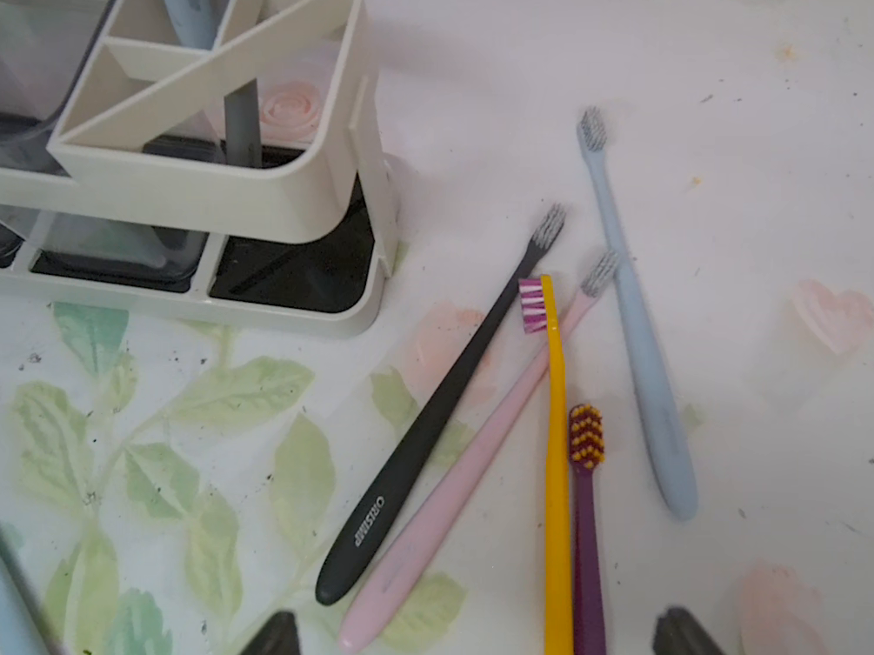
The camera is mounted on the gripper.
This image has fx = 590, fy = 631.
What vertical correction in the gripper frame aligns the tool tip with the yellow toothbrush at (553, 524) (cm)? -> Shift 8.4 cm down.
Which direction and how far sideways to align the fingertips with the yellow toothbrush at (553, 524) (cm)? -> Approximately 2.8 cm to the right.
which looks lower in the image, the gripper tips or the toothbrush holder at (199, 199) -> In the image, the gripper tips appear lower than the toothbrush holder at (199, 199).
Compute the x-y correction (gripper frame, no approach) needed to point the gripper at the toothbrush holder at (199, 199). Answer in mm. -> The gripper should go 81 mm to the left and 37 mm up.
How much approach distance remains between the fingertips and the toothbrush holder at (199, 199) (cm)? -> Roughly 9.9 cm ahead of the tips.
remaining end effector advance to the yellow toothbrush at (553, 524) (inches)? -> About 4.0 in, forward only.
